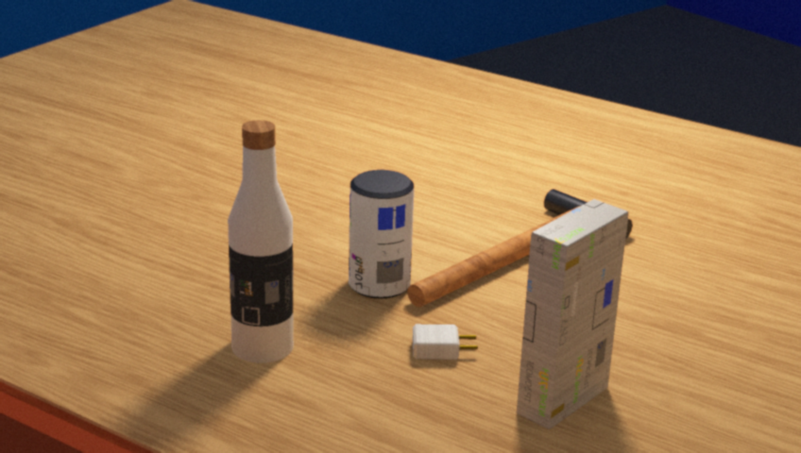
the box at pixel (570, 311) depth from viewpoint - 1.14 m.
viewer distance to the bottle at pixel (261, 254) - 1.21 m.
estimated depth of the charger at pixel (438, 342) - 1.27 m.
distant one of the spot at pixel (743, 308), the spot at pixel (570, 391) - The spot at pixel (743, 308).
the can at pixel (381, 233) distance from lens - 1.34 m.
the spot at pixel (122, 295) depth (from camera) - 1.37 m.
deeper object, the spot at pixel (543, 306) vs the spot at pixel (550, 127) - The spot at pixel (550, 127).
